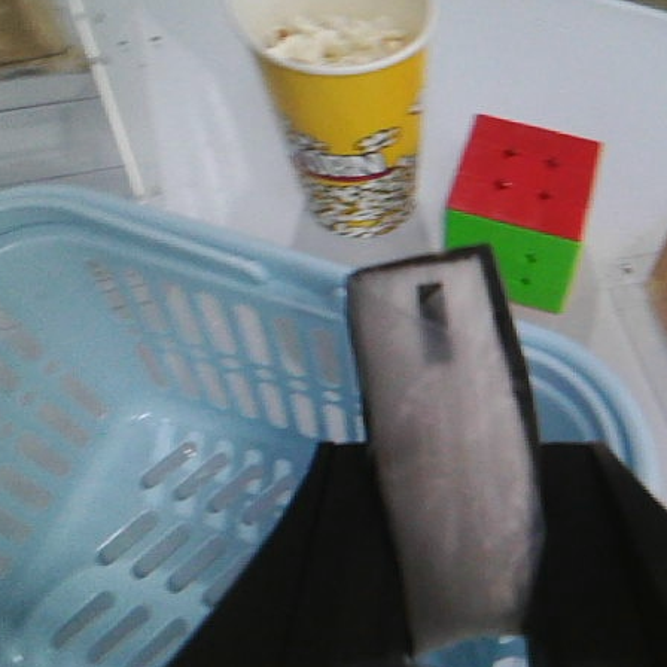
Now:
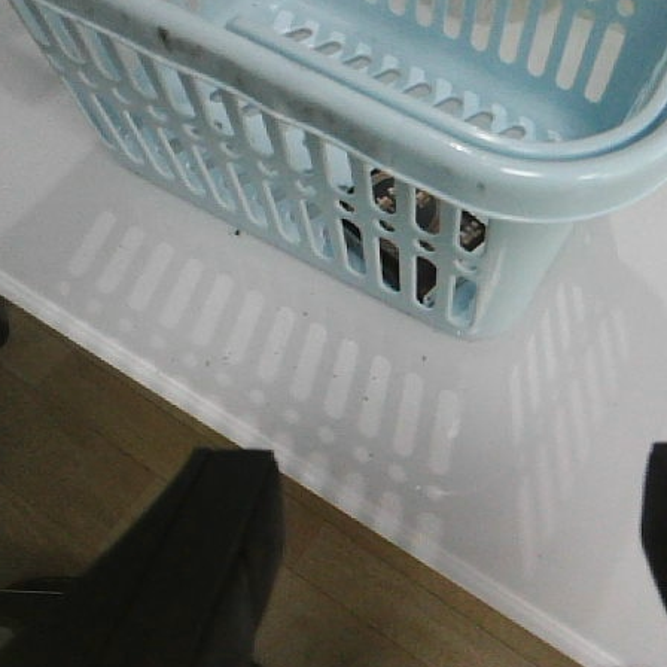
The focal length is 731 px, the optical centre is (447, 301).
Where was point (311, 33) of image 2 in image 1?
[196, 448]
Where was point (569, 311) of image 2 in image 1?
out of view
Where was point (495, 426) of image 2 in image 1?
out of view
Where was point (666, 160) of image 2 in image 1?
out of view
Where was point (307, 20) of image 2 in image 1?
[189, 432]
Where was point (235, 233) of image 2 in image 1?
out of view
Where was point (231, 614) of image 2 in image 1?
on the gripper
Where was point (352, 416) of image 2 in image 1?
out of view
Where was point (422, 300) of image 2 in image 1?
out of view
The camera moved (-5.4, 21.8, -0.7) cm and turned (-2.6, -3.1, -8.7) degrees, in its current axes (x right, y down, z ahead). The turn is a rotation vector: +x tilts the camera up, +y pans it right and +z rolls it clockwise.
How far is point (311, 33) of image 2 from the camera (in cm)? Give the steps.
In image 1: (196, 448)
Lens distortion: small
With the camera's turn undone = (196, 448) rotated by (2.6, 3.1, 8.7) degrees = (225, 376)
Shift in y = 376 - 33 = 343 px
Pixels from centre = 376 - 301 = 75 px
Depth = (focal length · move down - pixels from centre · move ahead) / shift = (731 · 21.8 - 75 · (-0.7)) / 343 = (15935.8 - (-52.5)) / 343 = 15988.3 / 343 = 46.6 cm
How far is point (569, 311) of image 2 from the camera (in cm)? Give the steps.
In image 1: out of view, so can't triangulate
Depth by eye ≈ 39.8 cm
